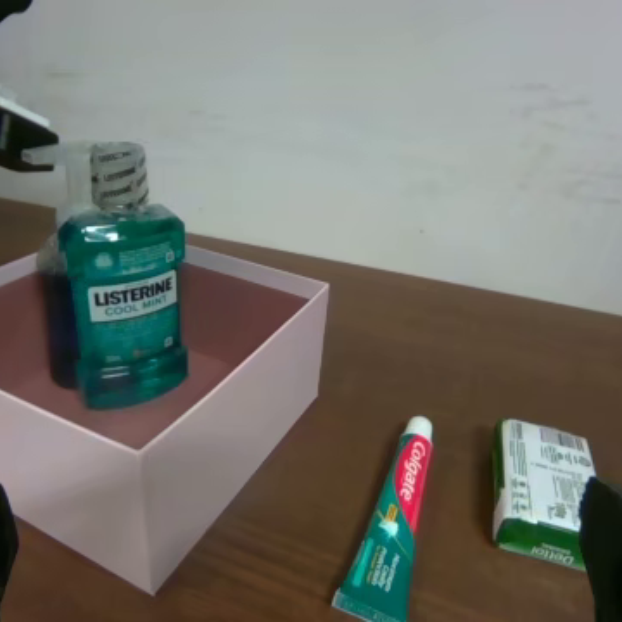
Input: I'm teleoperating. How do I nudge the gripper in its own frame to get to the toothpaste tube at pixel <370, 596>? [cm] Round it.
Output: Right: 4cm, down: 16cm, forward: 11cm.
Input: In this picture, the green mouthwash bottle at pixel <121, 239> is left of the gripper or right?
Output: Left.
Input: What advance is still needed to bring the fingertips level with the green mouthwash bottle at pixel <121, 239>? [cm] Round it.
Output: Around 25cm.
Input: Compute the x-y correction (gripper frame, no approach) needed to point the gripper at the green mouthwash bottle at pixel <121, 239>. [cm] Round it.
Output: Left: 10cm, down: 3cm.
